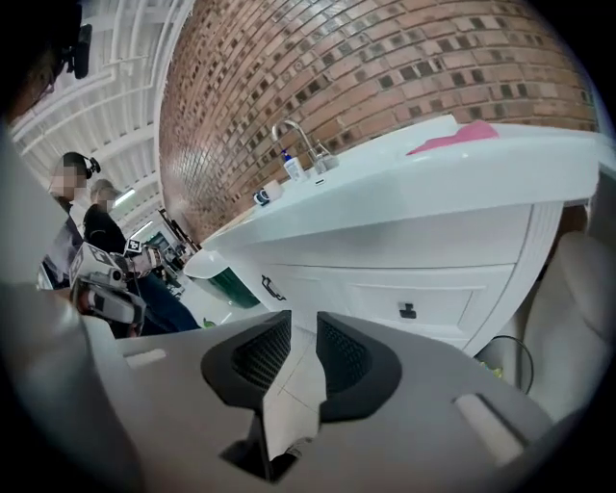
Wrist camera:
Q1. Give me the depth of the point at (213, 127).
A1. Looking through the camera, the point at (213, 127) is about 89 cm away.

Q2. I'd like to know which is nearer the camera: the point at (223, 303) or the point at (205, 230).
A2. Comparing the point at (223, 303) with the point at (205, 230), the nearer to the camera is the point at (223, 303).

Q3. Determine whether the point at (428, 228) is located at a distance greater than 7.1 cm from the camera.
A3. yes

Q4. Please report the distance between the lens and the point at (281, 164).
A4. The distance from the camera to the point at (281, 164) is 82 cm.

